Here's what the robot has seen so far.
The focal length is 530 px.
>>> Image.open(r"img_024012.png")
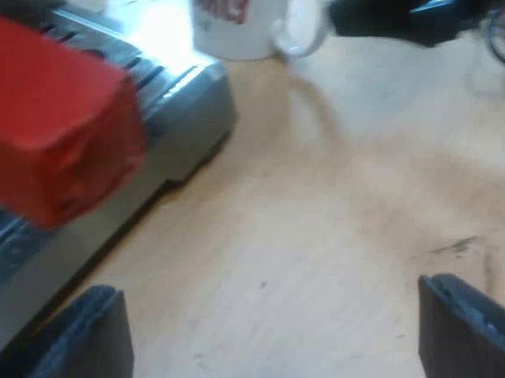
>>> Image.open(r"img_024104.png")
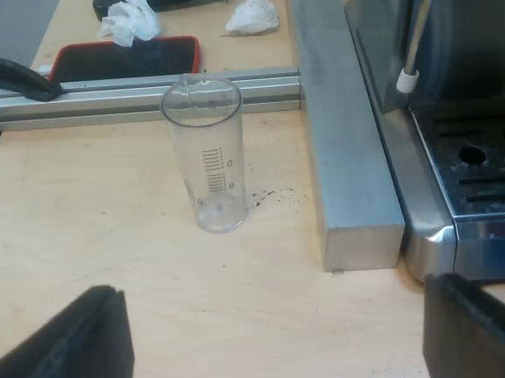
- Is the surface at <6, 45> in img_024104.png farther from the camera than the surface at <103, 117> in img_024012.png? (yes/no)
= yes
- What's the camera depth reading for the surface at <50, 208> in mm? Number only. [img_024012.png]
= 67
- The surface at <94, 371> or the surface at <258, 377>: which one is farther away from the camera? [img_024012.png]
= surface at <258, 377>
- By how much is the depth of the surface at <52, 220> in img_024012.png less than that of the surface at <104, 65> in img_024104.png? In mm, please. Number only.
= 470
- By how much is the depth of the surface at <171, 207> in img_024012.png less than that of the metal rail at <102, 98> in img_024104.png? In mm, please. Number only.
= 177
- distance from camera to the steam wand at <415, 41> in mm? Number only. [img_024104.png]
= 362
